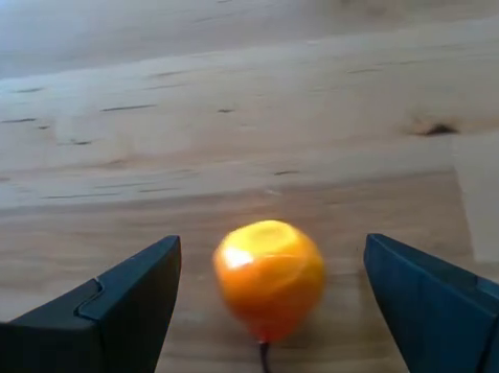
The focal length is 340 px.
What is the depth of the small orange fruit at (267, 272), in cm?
9.6
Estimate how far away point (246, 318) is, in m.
0.095
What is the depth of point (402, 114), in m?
0.125
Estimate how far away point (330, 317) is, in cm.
11.1
